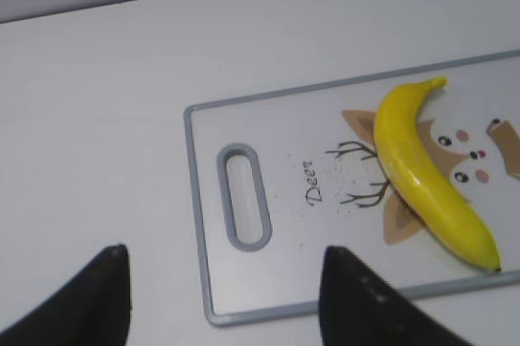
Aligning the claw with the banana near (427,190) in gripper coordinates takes 17 centimetres right and 9 centimetres down.
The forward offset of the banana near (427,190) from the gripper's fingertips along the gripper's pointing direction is 25 centimetres.
